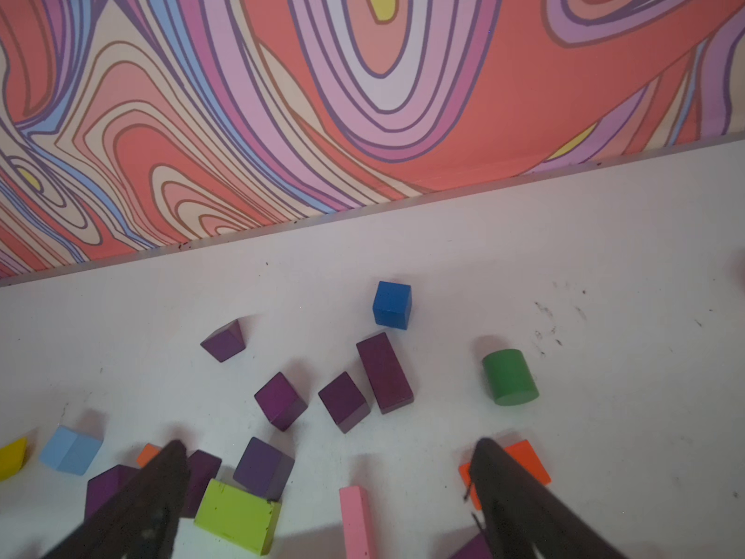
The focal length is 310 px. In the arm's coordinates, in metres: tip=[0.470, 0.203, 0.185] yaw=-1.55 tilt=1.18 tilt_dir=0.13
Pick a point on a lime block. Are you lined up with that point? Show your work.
Lime block: at (235, 513)
Going straight down, the gripper lands at: (389, 518)
Offset right in the image ≈ -0.114 m
Offset up in the image ≈ 0.003 m
Image right, in the arm's axes = (cos(yaw), sin(yaw)) = (cos(-1.55), sin(-1.55)) = (0.021, -1.000)
Image up, in the arm's axes = (-sin(yaw), cos(yaw)) = (1.000, 0.021)
Move = offset right × image right + offset up × image up = -0.114 × (0.021, -1.000) + 0.003 × (1.000, 0.021) = (0.001, 0.114) m
Goal = tip + move = (0.470, 0.203) + (0.001, 0.114) = (0.471, 0.317) m
Distance to move = √(0.001² + 0.114²) = 0.114 m
Lined up (within 0.02 m)? 0.114 ≥ 0.02, so no
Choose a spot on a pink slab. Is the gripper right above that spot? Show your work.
Pink slab: at (354, 518)
Going straight down, the gripper lands at: (389, 518)
Offset right in the image ≈ -0.020 m
Offset up in the image ≈ -0.002 m
Image right, in the arm's axes = (cos(yaw), sin(yaw)) = (cos(-1.55), sin(-1.55)) = (0.021, -1.000)
Image up, in the arm's axes = (-sin(yaw), cos(yaw)) = (1.000, 0.021)
Move = offset right × image right + offset up × image up = -0.020 × (0.021, -1.000) + (-0.002) × (1.000, 0.021) = (-0.002, 0.020) m
Goal = tip + move = (0.470, 0.203) + (-0.002, 0.020) = (0.468, 0.223) m
Distance to move = √((-0.002)² + 0.020²) = 0.02010 m
Lined up (within 0.02 m)? 0.02010 ≥ 0.02, so no
